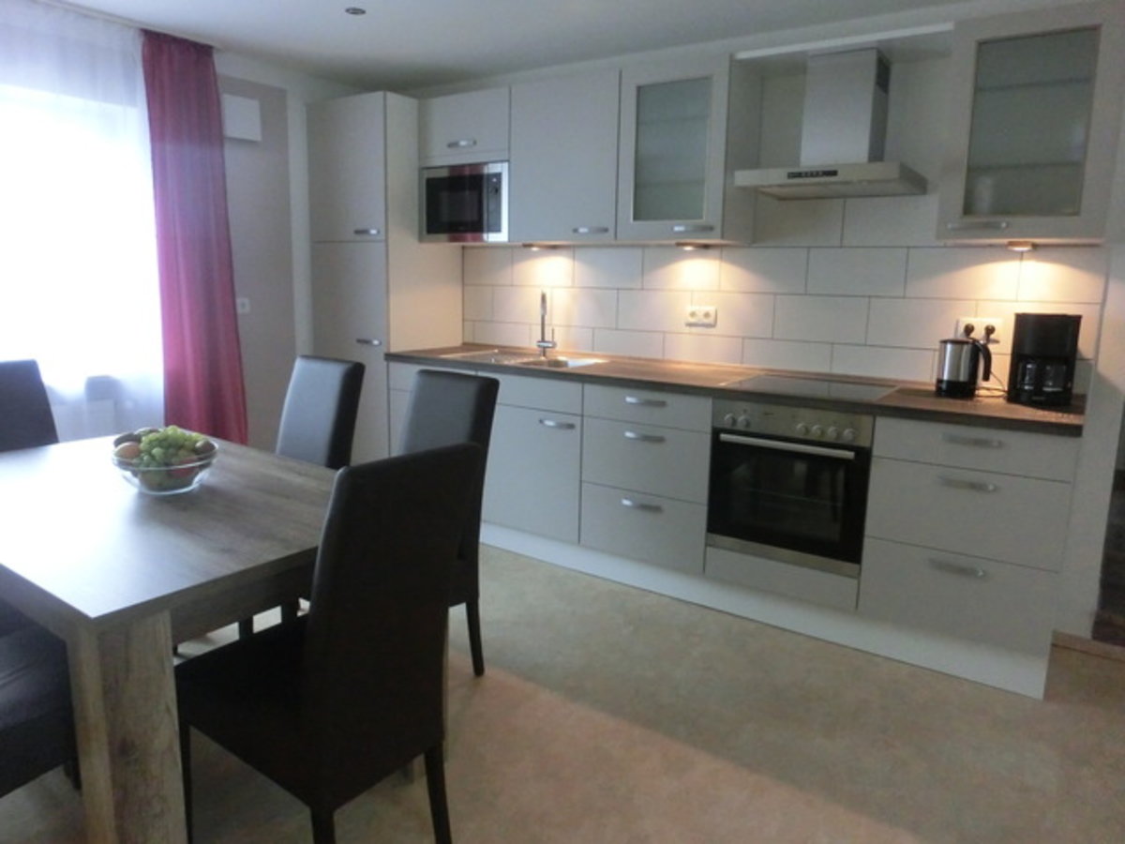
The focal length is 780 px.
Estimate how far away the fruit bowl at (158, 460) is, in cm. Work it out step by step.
Edges: (111, 456), (216, 456)
Actual span: about 29.9 cm
Apparent span = 216 - 111 = 105 px
Depth = focal length * actual span / apparent span = 780 * 29.9 / 105 = 222.1 cm
